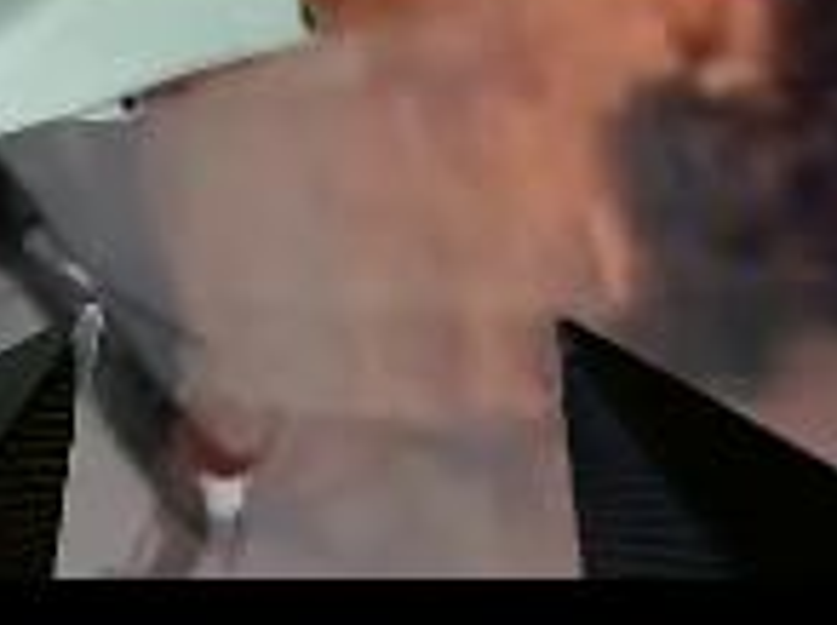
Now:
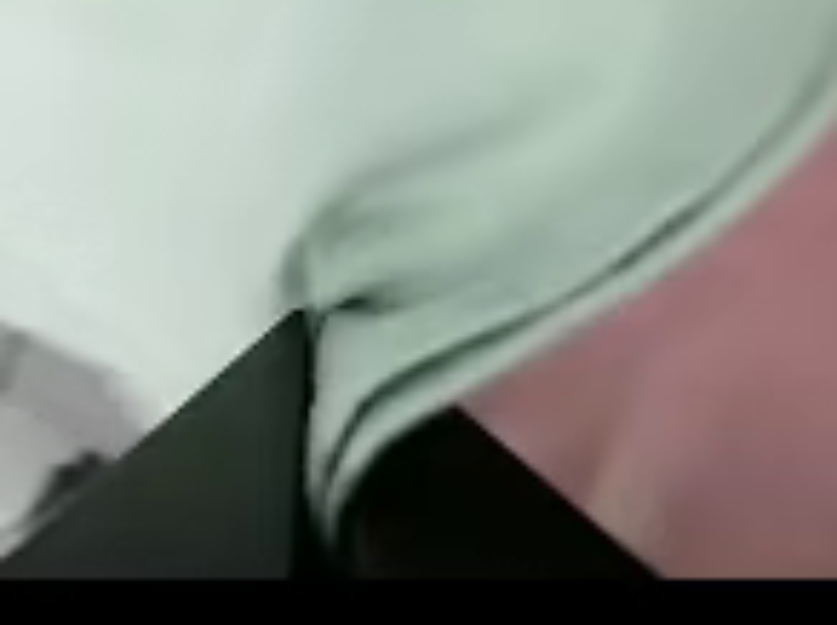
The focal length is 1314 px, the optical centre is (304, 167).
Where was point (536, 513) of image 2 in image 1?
on the gripper
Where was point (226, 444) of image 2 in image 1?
on the gripper
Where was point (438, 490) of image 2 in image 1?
on the gripper
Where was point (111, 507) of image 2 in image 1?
on the gripper
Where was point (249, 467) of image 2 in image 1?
on the gripper
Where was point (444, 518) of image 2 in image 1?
on the gripper
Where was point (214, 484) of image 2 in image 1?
on the gripper
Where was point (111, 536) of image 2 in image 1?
on the gripper
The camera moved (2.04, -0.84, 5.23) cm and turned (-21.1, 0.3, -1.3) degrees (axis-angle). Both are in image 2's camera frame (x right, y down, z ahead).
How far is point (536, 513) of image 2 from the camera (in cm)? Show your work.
Match in image 1: it moves with the camera, so can't triangulate
Estimated depth ≈ 13.4 cm
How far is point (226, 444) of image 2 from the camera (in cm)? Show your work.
Match in image 1: it moves with the camera, so can't triangulate
Estimated depth ≈ 14.7 cm
